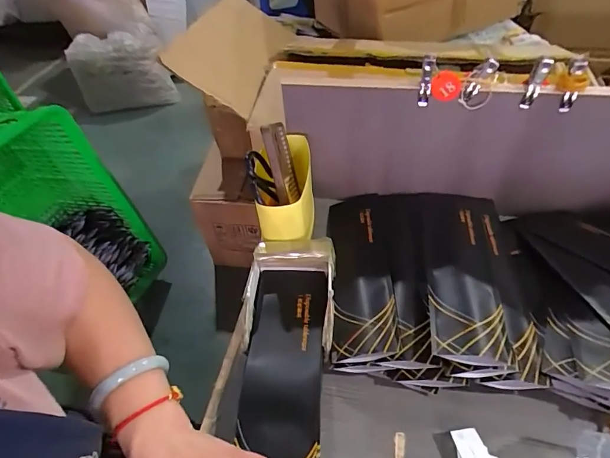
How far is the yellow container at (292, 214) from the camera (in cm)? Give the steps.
Edge pixels: (287, 134), (287, 240)
Real size: about 14.6 cm
Apparent size = 240 - 134 = 106 px
Focal length: about 400 px
Distance from the camera = focal length * real size / apparent size = 400 * 14.6 / 106 = 55.1 cm
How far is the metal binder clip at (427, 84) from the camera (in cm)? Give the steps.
Edge pixels: (430, 55), (423, 107)
Real size: about 6.4 cm
Apparent size = sqrt((430 - 423)^2 + (107 - 55)^2) = 52 px
Distance from the camera = focal length * real size / apparent size = 400 * 6.4 / 52 = 49.2 cm
